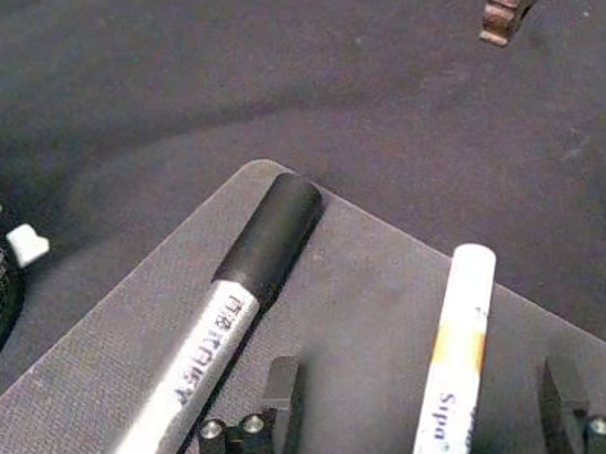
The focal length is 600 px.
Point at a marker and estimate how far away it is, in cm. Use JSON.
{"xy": [250, 277], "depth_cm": 18.8}
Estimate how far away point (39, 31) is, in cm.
28.6
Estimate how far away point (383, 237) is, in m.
0.22
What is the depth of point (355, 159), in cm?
23.9
